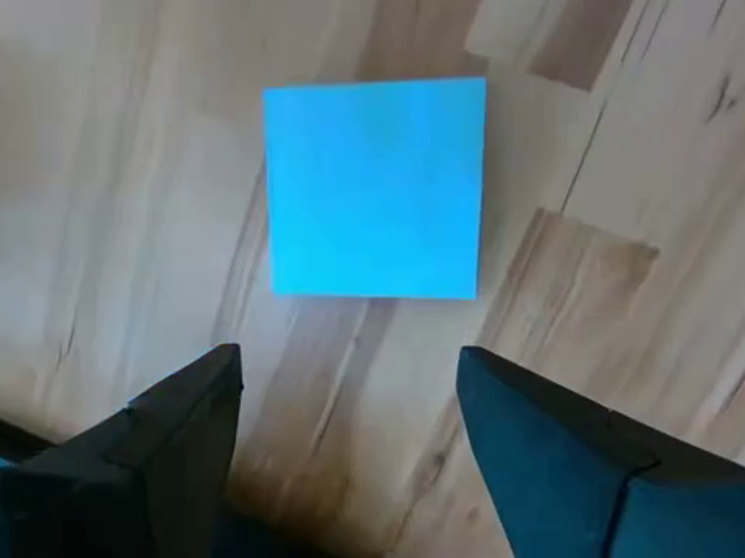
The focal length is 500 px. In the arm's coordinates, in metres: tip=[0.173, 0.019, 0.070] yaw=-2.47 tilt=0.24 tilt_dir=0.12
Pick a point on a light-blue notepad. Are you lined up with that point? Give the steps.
Light-blue notepad: at (376, 188)
Where the gripper would land: (385, 292)
Offset right in the image ≈ -0.004 m
Offset up in the image ≈ 0.037 m
Image right, in the arm's axes = (cos(yaw), sin(yaw)) = (cos(-2.47), sin(-2.47)) = (-0.783, -0.622)
Image up, in the arm's axes = (-sin(yaw), cos(yaw)) = (0.622, -0.783)
Move = offset right × image right + offset up × image up = -0.004 × (-0.783, -0.622) + 0.037 × (0.622, -0.783) = (0.026, -0.026) m
Goal = tip + move = (0.173, 0.019) + (0.026, -0.026) = (0.199, -0.007) m
Distance to move = √(0.026² + (-0.026)²) = 0.037 m
Lined up (within 0.02 m)? 0.037 ≥ 0.02, so no
